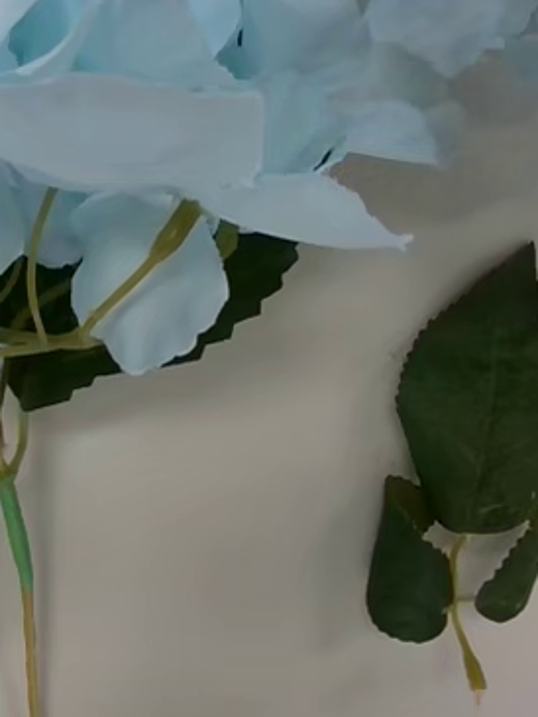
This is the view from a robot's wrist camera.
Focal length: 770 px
Question: Which object has the greater depth, the sprig located at column 478, row 441 or pixel column 213, row 110?
A: the sprig located at column 478, row 441 B: pixel column 213, row 110
Answer: A

Question: i need the depth for pixel column 411, row 362
A: 0.118 meters B: 0.203 meters C: 0.069 meters
Answer: B

Question: depth of pixel column 187, row 564
A: 0.206 meters B: 0.681 meters C: 0.457 meters D: 0.307 meters
Answer: A

Question: How far off is pixel column 515, row 382 from whoever took this picture?
A: 0.203 meters B: 0.354 meters
Answer: A

Question: Depth estimate for pixel column 462, row 305, please.
A: 0.377 meters B: 0.206 meters C: 0.112 meters
Answer: B

Question: Tell me which of pixel column 236, row 655 and pixel column 315, row 230 sits nearer to the lens.
A: pixel column 315, row 230 B: pixel column 236, row 655
Answer: A

